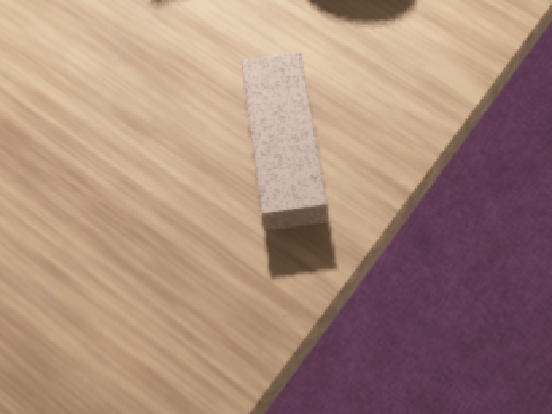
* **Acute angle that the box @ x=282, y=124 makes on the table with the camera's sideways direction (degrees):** 82
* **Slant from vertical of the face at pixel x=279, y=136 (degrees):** 90
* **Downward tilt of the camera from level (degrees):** 68
